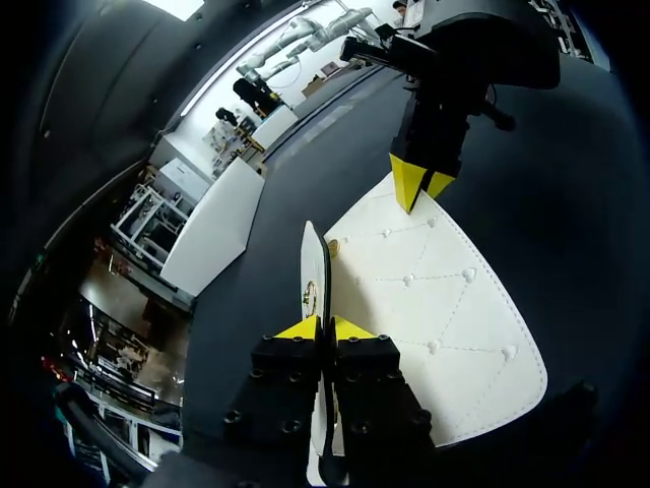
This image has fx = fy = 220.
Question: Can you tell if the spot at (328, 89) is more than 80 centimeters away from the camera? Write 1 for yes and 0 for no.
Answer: 1

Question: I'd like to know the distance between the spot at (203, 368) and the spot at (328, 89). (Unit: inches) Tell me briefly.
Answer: The real-world distance between the spot at (203, 368) and the spot at (328, 89) is approximately 78.4 inches.

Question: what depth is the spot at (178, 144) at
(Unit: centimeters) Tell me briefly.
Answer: The spot at (178, 144) is at a depth of 417.1 centimeters.

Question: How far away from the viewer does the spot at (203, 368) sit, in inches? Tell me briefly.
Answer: In camera coordinates, the spot at (203, 368) has a depth of 13.1 inches.

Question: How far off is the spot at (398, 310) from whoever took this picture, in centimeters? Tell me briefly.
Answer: The depth of the spot at (398, 310) is 12.2 centimeters.

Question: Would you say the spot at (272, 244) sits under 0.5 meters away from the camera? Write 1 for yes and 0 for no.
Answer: 1

